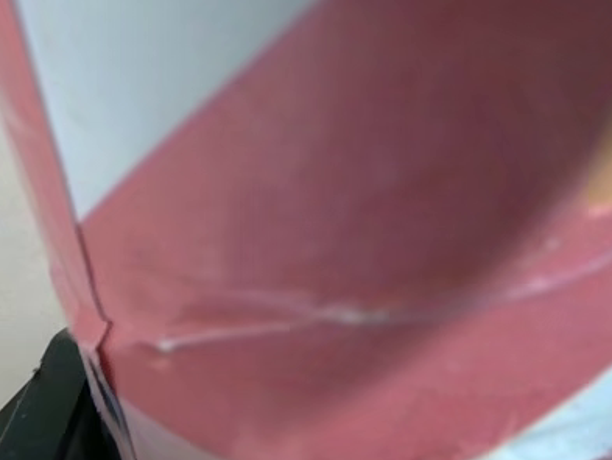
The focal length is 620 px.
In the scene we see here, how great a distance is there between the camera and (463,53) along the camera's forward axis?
44 mm

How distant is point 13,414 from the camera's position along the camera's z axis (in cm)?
6.6

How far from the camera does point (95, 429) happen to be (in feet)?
0.224

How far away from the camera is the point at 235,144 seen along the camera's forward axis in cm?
4.8

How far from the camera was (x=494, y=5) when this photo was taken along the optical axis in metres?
0.043

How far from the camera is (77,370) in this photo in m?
0.070

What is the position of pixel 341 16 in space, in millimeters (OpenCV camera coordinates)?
(2, -15, 43)

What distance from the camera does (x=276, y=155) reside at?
4.7cm

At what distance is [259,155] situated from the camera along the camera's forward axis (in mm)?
48

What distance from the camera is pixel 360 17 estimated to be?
43 millimetres
